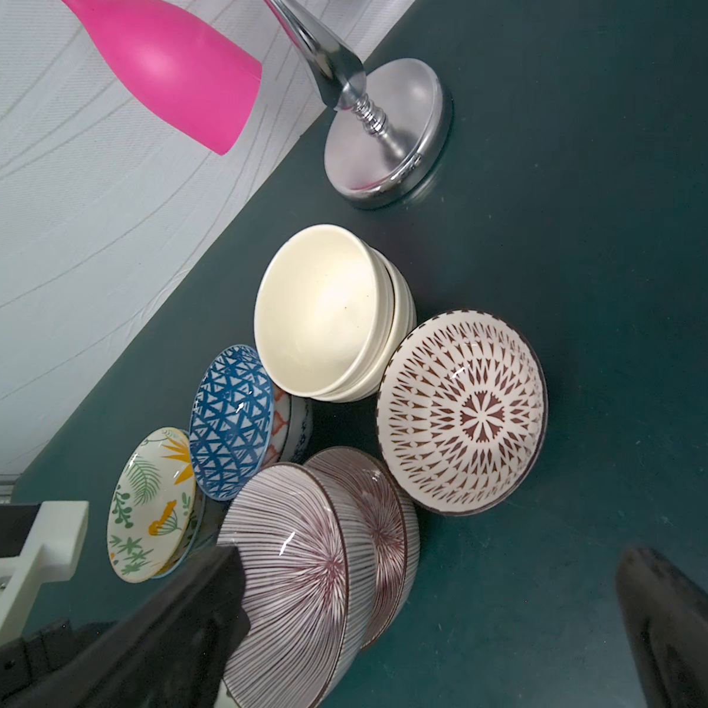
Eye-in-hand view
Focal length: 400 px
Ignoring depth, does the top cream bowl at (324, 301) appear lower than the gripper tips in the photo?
no

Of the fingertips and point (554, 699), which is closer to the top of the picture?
the fingertips

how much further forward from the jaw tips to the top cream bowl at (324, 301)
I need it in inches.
9.7

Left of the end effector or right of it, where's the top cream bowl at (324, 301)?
left

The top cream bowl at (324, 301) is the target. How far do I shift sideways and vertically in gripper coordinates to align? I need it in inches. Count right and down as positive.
-3.0, 1.0

